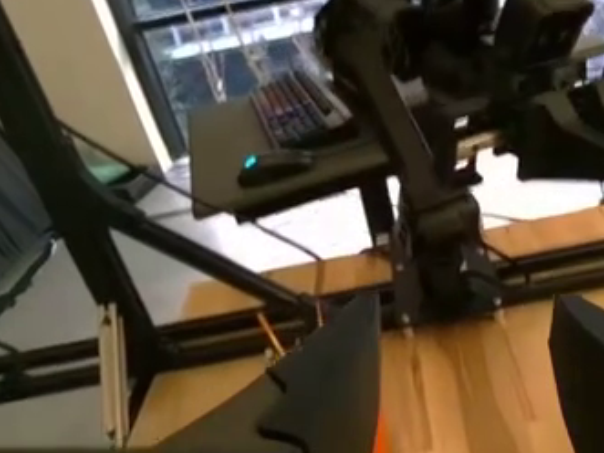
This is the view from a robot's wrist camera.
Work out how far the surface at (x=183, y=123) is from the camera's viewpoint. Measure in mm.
3930
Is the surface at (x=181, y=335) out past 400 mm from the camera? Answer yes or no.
yes
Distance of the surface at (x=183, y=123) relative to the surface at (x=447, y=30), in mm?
3652
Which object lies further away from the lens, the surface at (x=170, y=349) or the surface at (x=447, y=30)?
surface at (x=170, y=349)
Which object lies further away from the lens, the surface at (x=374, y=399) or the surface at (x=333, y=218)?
surface at (x=333, y=218)
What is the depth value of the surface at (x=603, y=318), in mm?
84
